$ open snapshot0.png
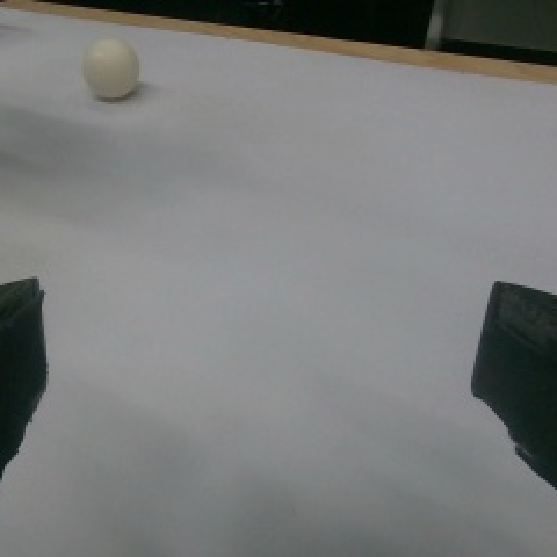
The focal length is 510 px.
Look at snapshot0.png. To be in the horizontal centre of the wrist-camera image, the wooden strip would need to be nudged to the left.
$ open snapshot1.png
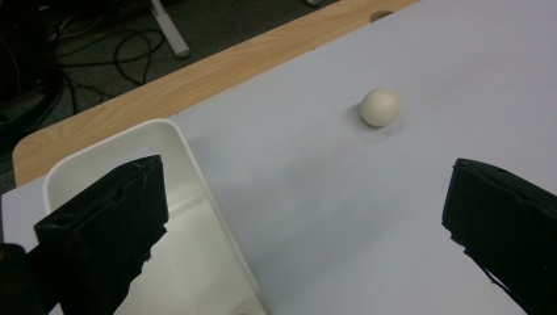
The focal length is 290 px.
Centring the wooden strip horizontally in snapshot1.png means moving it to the right.
